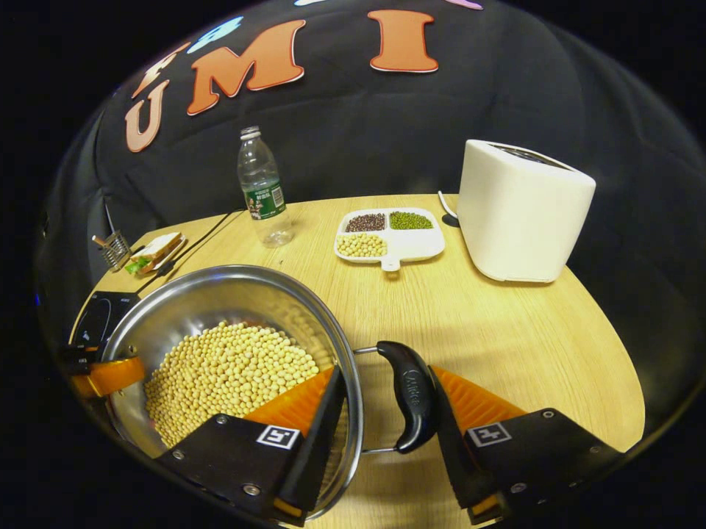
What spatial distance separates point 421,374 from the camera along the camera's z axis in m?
0.104

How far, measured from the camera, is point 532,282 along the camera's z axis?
0.719 feet

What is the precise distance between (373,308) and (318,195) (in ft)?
1.408

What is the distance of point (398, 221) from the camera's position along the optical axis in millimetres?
350

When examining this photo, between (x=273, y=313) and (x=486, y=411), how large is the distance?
175mm

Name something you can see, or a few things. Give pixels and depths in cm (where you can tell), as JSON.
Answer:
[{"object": "black induction cooktop", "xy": [93, 316]}, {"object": "water bottle", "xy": [262, 186]}, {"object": "steel pot", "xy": [218, 290], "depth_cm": 19.5}, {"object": "white appliance", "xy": [523, 210], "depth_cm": 16.7}, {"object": "wooden table", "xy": [497, 330], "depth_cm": 18.1}]

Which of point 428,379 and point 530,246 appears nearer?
point 428,379

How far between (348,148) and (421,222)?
0.297 m

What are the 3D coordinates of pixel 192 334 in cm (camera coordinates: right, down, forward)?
(-17.6, 8.2, 20.0)

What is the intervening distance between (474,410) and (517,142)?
0.624 m

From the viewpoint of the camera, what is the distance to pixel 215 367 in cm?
17.1

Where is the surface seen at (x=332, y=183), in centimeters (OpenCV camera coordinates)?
(-5.5, -22.4, 54.4)

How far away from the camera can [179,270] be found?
362 millimetres

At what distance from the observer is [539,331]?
0.543 ft

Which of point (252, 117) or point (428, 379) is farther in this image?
point (252, 117)

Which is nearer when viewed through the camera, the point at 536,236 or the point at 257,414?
the point at 257,414

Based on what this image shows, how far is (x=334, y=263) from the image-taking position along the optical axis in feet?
1.012

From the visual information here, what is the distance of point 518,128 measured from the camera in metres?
0.370
